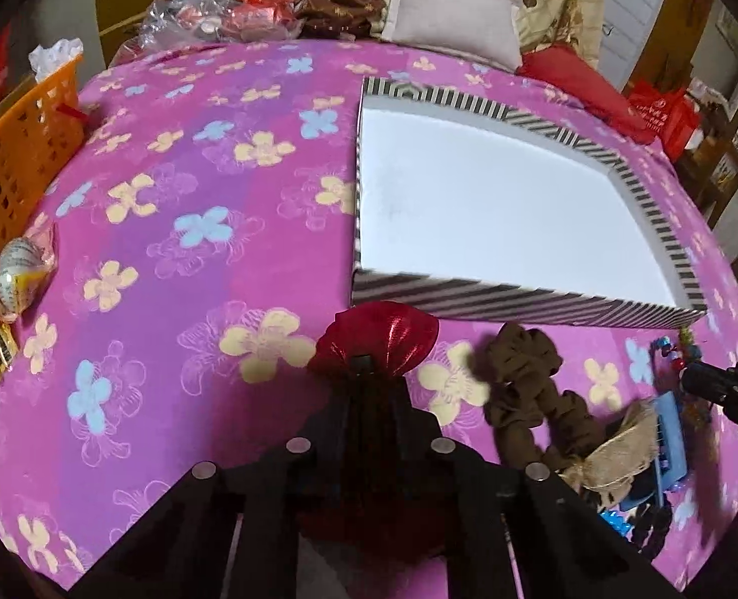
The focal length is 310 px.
Tell me the distance between the camera and point column 281, row 186. Use centimetres. Answer in JSON.
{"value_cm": 19.1}
Which has more distance from the camera: point column 381, row 429 or point column 213, row 257? Answer in JSON.
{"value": "point column 213, row 257"}
Ranking point column 272, row 443 and point column 316, row 157 by distance from the camera, which comes out farther? Answer in JSON.
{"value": "point column 316, row 157"}
What is the depth value of point column 423, row 304 in centimetres? Answer in JSON.
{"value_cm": 13.9}
Please tell me the depth of point column 473, row 400 as seen from the camera. Use centimetres. Answer in JSON.
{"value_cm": 13.5}
distance from point column 272, row 443 to point column 381, row 429 in centimetres? Answer in JSON.
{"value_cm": 5.3}
